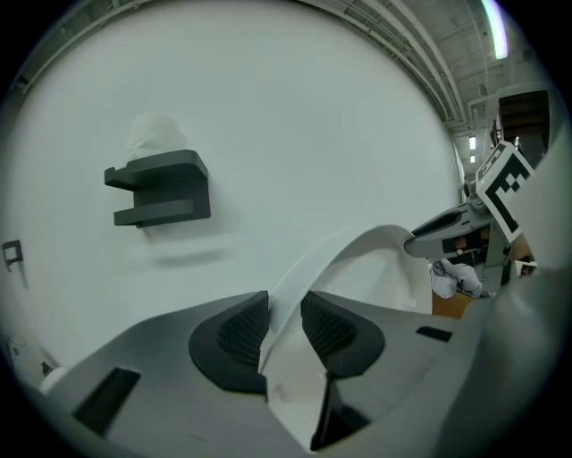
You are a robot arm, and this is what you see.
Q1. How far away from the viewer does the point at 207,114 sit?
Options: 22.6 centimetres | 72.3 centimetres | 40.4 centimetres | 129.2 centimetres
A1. 22.6 centimetres

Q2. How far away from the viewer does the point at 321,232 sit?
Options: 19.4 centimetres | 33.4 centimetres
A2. 33.4 centimetres

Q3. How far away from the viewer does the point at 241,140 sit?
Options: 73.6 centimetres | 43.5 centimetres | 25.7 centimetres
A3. 25.7 centimetres

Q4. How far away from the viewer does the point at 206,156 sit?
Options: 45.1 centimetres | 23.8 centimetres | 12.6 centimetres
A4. 23.8 centimetres

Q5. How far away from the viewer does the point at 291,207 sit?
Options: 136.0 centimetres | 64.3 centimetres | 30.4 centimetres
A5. 30.4 centimetres

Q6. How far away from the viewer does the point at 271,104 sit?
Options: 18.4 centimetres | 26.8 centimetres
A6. 26.8 centimetres

